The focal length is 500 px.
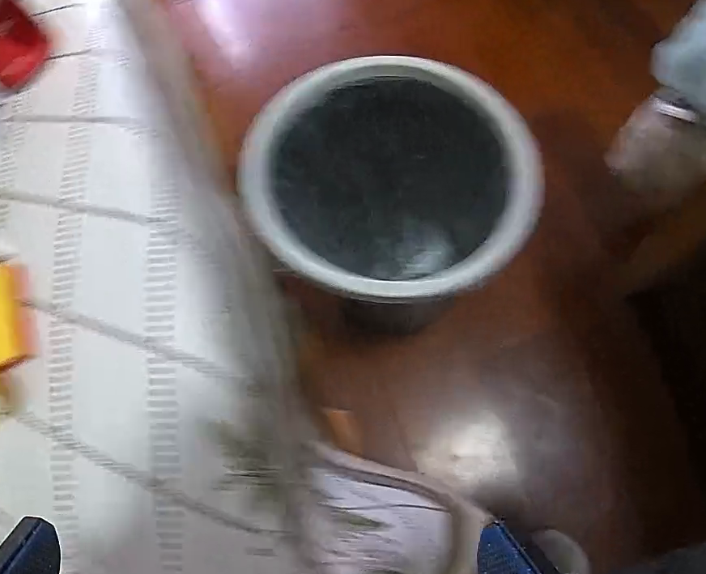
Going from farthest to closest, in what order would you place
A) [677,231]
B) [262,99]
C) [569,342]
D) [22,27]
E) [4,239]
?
[262,99], [569,342], [677,231], [22,27], [4,239]

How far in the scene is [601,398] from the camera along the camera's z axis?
1.790 ft

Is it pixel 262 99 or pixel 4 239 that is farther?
pixel 262 99

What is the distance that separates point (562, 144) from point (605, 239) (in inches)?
5.82

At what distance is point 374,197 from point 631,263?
0.356 metres

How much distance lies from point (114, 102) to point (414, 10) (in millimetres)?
697

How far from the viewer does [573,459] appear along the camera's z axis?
20.71 inches

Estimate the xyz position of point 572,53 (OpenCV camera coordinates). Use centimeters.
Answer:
(37.3, -39.6, 70.8)

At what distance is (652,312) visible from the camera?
1.880 feet

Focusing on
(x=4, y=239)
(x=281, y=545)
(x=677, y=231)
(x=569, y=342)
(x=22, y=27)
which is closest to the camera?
(x=281, y=545)

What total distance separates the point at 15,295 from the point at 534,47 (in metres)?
0.802

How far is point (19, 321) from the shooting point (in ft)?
0.592

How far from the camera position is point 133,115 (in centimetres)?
21.0

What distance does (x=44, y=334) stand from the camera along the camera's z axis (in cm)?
17.8

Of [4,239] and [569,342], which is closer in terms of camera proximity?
[4,239]

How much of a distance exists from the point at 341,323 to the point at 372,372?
6.9cm

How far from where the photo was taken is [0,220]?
199 millimetres

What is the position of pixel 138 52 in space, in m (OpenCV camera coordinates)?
(-0.104, -0.129, 0.226)

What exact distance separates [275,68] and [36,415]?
0.692 metres

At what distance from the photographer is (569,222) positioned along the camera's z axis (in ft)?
2.026

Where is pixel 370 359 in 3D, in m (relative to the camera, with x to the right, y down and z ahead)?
(0.021, 0.083, 0.580)

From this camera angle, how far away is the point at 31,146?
0.212 m
